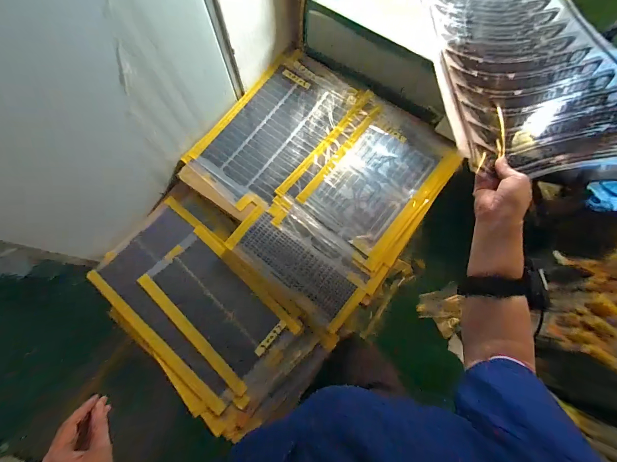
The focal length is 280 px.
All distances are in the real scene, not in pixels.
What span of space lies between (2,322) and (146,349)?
0.332m

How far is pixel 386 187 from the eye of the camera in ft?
2.804

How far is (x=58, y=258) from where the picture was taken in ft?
2.505

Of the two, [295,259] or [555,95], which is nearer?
[555,95]

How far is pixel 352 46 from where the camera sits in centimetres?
89.1

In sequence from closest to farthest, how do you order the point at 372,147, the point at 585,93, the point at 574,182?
the point at 585,93 → the point at 372,147 → the point at 574,182

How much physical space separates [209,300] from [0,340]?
0.478 m

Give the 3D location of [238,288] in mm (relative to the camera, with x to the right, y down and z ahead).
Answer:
(-199, 166, 807)

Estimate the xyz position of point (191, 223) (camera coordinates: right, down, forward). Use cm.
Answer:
(-36.1, -2.4, 86.9)

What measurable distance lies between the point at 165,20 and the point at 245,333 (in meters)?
0.773

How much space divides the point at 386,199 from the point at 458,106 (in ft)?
1.373

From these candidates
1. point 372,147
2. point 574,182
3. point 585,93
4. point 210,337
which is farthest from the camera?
point 574,182

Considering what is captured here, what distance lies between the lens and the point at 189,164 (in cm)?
87.3

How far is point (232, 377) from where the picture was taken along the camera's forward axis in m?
0.760

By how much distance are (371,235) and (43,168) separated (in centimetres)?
81.9

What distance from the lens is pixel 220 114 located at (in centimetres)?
91.6

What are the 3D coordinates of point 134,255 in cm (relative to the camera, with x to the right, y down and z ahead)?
(-52.3, 7.5, 84.8)

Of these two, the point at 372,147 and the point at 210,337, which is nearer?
the point at 210,337

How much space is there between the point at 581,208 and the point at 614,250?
0.827ft

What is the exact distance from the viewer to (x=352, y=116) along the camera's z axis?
90.9 cm

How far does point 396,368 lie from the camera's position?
1.220m

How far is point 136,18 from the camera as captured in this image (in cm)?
55.2
